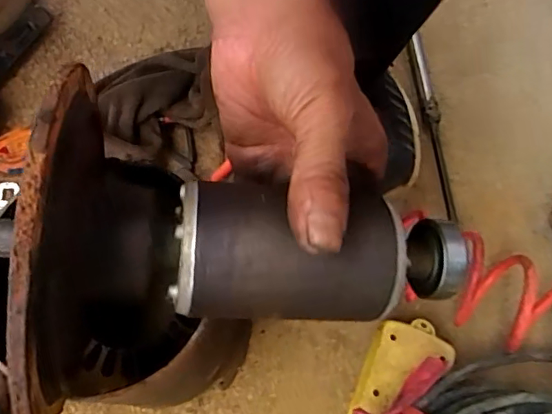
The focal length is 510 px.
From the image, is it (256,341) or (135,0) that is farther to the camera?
(135,0)

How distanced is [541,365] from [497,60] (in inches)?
11.11

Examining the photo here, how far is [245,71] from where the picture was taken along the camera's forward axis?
24.0cm

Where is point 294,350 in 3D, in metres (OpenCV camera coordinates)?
(0.015, 0.116, 0.418)

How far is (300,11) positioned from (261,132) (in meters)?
0.07

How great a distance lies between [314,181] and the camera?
0.20 m

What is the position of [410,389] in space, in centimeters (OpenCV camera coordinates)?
(9.2, 12.5, 35.6)

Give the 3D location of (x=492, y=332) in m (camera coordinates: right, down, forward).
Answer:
(0.174, 0.100, 0.420)

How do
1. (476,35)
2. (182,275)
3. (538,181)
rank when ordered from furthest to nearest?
1. (476,35)
2. (538,181)
3. (182,275)

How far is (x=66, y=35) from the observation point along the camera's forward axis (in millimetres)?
523

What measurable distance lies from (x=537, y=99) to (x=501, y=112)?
0.04 m

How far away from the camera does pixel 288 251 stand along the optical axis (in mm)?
206

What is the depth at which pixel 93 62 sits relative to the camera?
51.0 centimetres

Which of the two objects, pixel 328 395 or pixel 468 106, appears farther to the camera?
pixel 468 106

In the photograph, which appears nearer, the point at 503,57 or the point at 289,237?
the point at 289,237

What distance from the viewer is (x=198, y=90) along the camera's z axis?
45.2 cm

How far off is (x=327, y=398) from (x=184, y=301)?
24.3cm

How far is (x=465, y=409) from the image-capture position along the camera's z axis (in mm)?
339

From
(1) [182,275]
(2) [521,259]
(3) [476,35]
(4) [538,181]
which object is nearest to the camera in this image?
(1) [182,275]

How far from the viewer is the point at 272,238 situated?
0.21 meters

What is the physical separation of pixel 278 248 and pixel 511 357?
10.72 inches

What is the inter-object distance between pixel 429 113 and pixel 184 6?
28.1cm

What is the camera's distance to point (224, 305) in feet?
0.69
